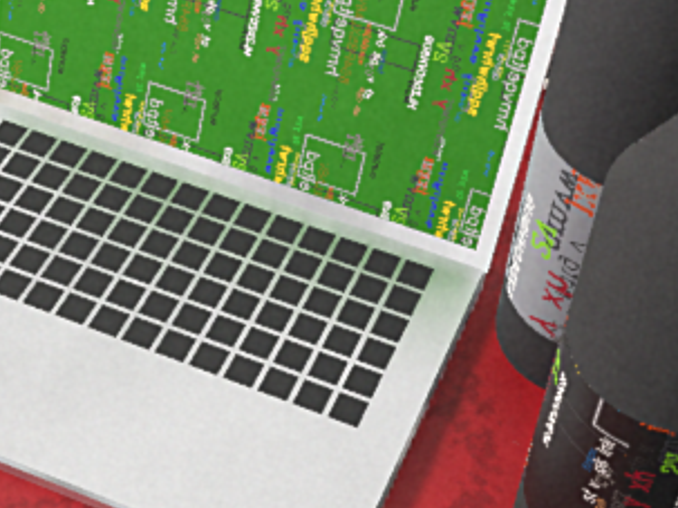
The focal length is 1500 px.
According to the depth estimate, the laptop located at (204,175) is 841 millimetres from the camera.
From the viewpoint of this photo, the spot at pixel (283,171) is 825 millimetres away.
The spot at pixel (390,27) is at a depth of 776 millimetres.
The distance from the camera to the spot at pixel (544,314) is 735 millimetres.
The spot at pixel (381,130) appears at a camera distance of 797 millimetres.
